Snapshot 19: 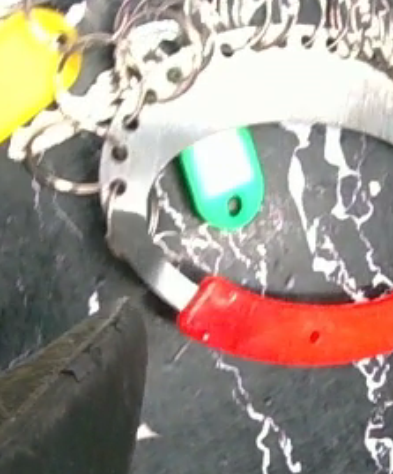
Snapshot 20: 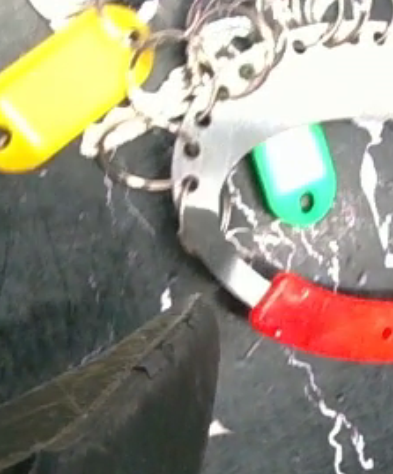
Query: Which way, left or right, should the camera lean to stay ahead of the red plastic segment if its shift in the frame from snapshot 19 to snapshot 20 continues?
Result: Right.
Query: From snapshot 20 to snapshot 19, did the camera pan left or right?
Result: Right.
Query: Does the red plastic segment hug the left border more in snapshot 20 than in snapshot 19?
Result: No.
